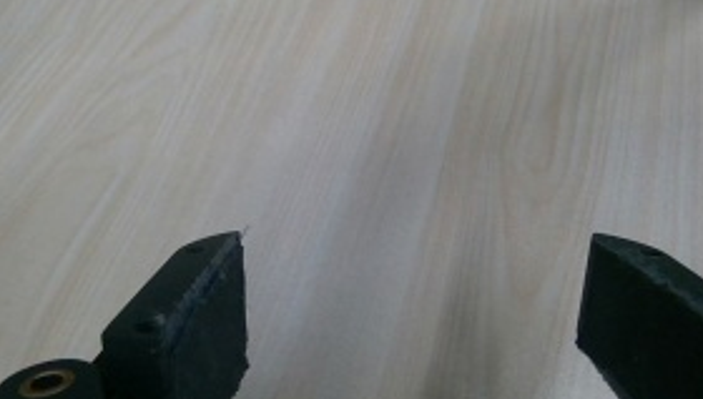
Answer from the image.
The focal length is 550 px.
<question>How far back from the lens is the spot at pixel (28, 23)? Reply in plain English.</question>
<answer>The spot at pixel (28, 23) has a depth from the camera of 28.1 centimeters.</answer>
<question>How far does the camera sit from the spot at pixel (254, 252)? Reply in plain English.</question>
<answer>The distance from the camera to the spot at pixel (254, 252) comes out to 19.3 centimeters.</answer>
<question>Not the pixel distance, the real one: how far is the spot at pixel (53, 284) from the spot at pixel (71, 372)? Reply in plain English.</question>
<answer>A string stretched from the spot at pixel (53, 284) to the spot at pixel (71, 372) would measure 14.5 centimeters.</answer>
